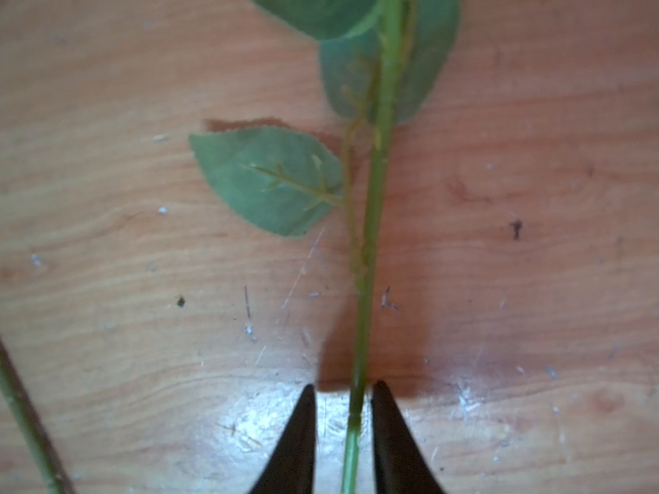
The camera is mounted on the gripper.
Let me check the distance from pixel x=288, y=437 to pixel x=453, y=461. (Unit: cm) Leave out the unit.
7.0
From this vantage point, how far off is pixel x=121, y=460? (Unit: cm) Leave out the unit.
12.5
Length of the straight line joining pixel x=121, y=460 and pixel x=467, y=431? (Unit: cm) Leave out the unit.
14.1
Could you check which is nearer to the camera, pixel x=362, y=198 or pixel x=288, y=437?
pixel x=288, y=437
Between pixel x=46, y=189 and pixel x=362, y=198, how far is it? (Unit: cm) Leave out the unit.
12.0
